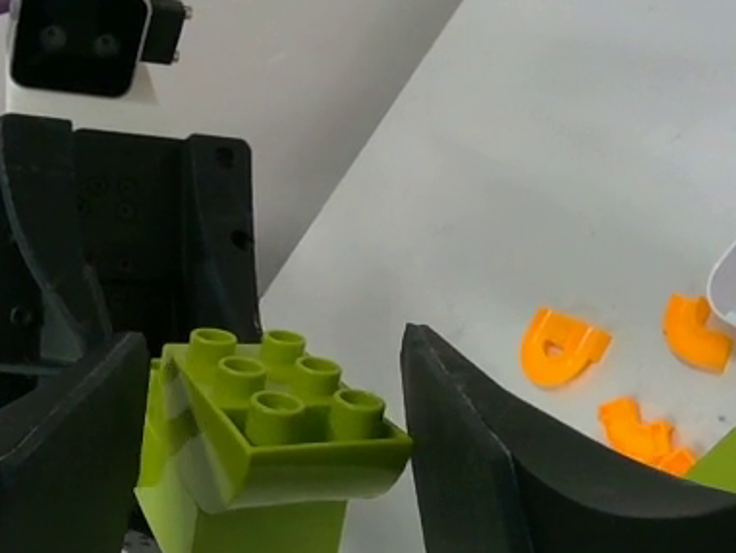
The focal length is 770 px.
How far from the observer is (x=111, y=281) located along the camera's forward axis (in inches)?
9.58

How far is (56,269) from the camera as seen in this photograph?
0.655 ft

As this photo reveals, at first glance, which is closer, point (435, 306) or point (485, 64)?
point (435, 306)

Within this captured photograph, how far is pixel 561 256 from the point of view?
447mm

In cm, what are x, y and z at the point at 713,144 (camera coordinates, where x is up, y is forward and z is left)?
(6.7, 39.7, -17.4)

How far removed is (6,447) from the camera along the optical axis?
0.085 m

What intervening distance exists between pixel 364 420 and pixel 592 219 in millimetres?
337

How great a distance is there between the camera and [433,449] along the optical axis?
119 mm

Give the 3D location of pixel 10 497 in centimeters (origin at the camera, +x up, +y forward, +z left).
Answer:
(-2.4, 7.9, 3.8)

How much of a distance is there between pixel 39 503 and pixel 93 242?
167mm

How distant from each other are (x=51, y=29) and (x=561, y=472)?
0.227 m

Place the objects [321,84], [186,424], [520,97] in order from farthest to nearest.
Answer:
[321,84] → [520,97] → [186,424]

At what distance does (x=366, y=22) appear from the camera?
0.750m

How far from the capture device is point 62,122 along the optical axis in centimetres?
23.1

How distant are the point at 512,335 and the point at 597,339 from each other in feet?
0.212

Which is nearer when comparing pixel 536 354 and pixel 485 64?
pixel 536 354

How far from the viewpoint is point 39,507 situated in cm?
8.8

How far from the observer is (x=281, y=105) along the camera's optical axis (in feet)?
2.475

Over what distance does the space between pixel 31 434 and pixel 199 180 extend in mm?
165

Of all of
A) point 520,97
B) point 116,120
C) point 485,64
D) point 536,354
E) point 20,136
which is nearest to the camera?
point 20,136

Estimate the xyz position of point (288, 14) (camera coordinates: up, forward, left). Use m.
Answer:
(0.252, 0.720, 0.076)

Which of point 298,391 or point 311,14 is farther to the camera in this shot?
point 311,14

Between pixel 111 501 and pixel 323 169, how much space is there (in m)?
0.696
